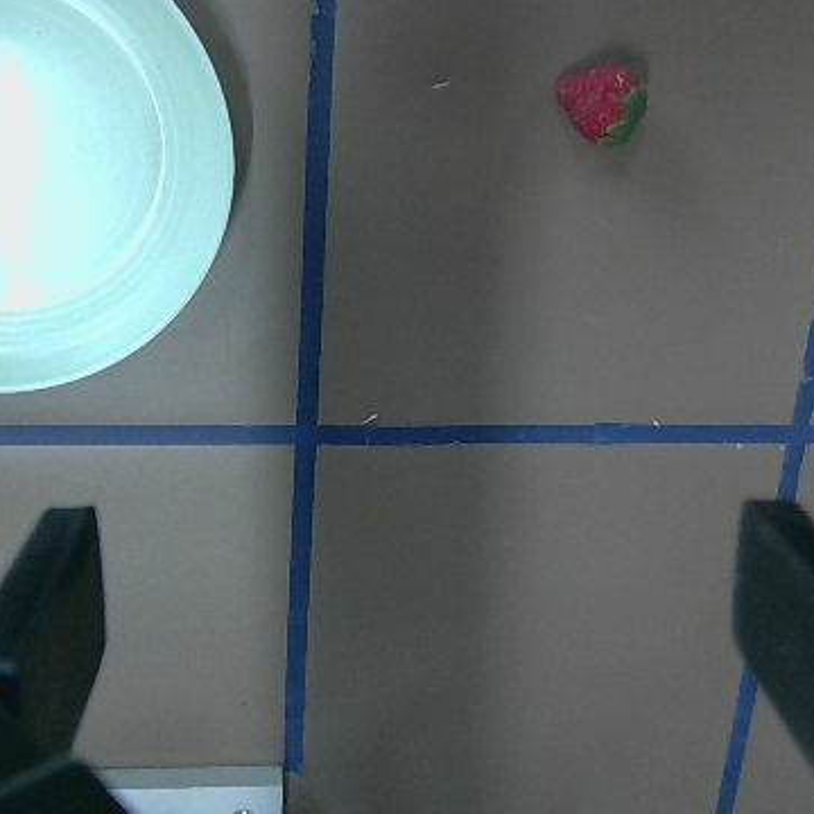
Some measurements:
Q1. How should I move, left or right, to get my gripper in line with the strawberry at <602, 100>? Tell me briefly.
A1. The strawberry at <602, 100>? right.

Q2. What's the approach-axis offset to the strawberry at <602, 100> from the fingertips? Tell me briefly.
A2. The strawberry at <602, 100>: 28.5 centimetres.

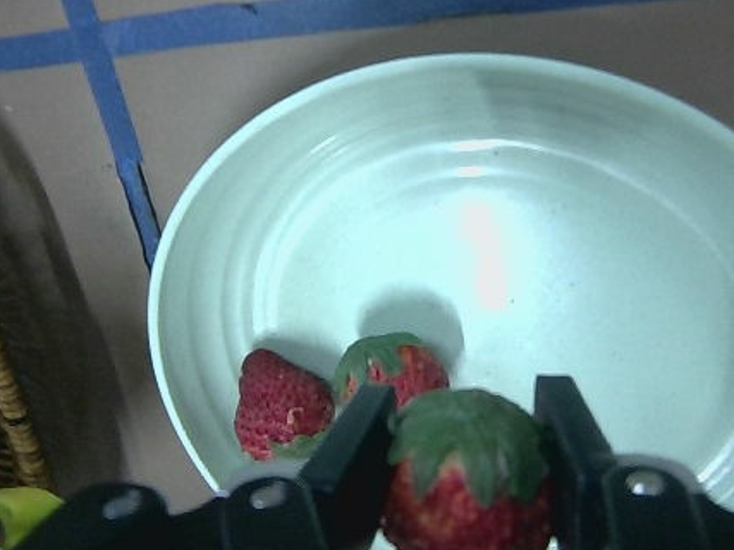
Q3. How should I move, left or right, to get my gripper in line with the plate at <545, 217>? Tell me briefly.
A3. The plate? right.

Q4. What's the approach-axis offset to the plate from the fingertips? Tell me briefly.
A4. The plate: 5.7 centimetres.

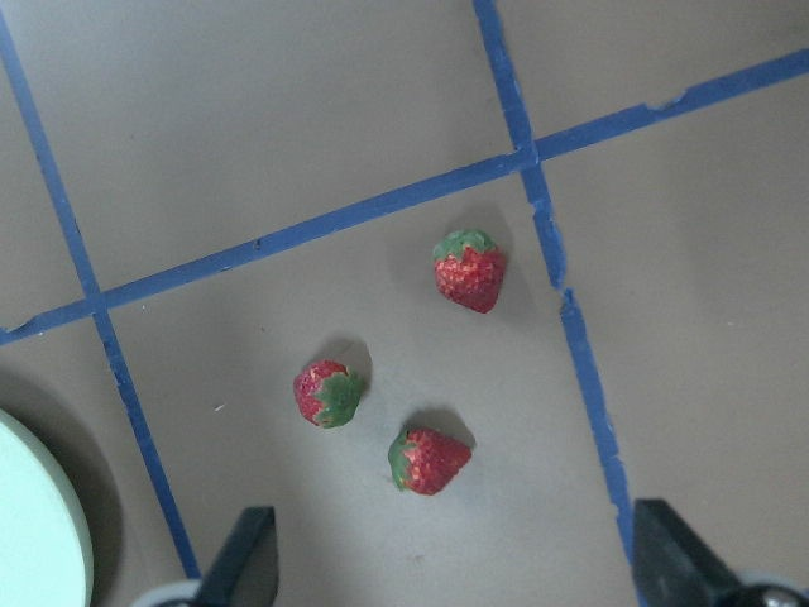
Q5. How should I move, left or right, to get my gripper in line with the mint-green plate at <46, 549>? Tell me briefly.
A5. The mint-green plate? left.

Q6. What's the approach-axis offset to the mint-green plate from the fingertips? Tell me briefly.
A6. The mint-green plate: 16.7 centimetres.

